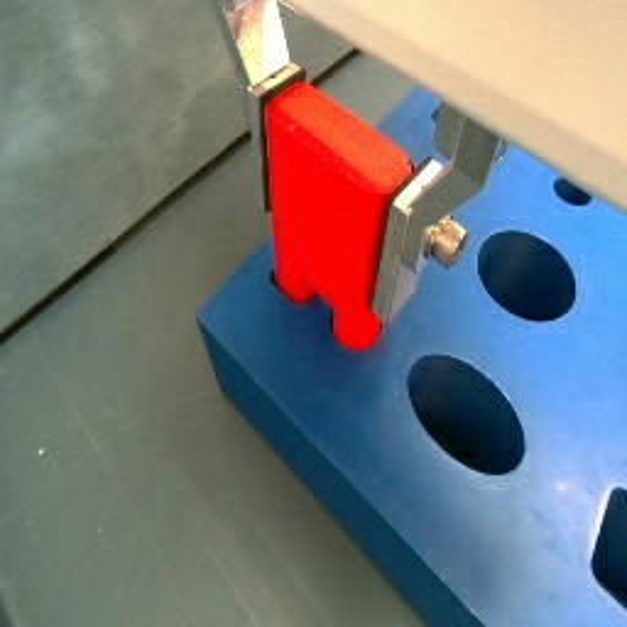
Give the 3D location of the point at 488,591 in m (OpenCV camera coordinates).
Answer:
(0.056, 0.064, 0.117)

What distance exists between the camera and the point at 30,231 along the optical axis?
0.780ft

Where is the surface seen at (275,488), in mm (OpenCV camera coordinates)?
(-15, 63, 186)

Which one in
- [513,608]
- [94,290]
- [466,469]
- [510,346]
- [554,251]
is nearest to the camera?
[513,608]

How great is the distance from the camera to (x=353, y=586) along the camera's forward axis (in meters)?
0.164

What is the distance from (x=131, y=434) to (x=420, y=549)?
0.152 meters

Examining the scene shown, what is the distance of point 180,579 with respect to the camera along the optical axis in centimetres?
16.9

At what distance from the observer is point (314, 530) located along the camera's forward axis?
176mm

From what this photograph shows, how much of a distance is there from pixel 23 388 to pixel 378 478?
206 mm

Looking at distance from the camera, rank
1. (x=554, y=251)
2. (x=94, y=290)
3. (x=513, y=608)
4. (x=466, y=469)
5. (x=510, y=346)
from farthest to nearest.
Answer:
1. (x=94, y=290)
2. (x=554, y=251)
3. (x=510, y=346)
4. (x=466, y=469)
5. (x=513, y=608)

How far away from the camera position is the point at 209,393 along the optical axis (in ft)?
0.695

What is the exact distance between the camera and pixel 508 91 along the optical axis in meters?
0.064

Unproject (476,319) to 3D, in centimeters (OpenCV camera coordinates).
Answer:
(7.4, 0.1, 16.6)

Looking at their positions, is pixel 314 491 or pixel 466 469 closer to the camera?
pixel 466 469

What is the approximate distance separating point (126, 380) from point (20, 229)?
0.102 m

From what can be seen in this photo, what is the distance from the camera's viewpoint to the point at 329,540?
0.173 metres

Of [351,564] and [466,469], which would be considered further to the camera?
[351,564]

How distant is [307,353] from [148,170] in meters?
0.185

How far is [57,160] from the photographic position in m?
0.245

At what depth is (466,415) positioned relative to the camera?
17.4 cm

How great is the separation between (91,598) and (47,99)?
0.730 ft

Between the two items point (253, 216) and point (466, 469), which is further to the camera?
point (253, 216)

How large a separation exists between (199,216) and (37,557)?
17.9 cm
